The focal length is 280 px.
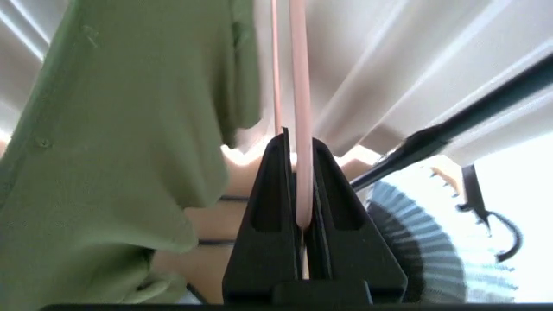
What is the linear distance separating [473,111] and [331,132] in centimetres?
75.8

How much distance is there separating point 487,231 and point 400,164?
0.478 meters

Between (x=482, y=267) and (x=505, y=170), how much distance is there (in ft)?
1.919

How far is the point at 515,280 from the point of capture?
0.622 m

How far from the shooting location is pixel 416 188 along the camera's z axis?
77.7 cm

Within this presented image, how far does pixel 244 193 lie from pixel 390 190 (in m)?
0.513

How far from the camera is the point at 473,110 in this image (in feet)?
0.842

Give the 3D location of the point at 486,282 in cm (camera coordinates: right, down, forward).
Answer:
(53.4, 31.6, 69.0)

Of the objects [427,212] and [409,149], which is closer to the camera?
[409,149]

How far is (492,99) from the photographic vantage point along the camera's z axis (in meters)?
0.238

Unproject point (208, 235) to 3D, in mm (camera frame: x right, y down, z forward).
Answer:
(-232, 285, 1010)

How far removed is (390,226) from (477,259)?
1.078 ft

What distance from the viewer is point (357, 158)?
117.2 cm

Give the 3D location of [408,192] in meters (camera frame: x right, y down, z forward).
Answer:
(0.393, 0.104, 0.812)

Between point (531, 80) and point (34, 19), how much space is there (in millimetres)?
640

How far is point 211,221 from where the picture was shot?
3.355ft

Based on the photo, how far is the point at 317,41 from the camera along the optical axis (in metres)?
0.577

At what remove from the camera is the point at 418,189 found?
0.767 meters

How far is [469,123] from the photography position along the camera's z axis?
0.264m
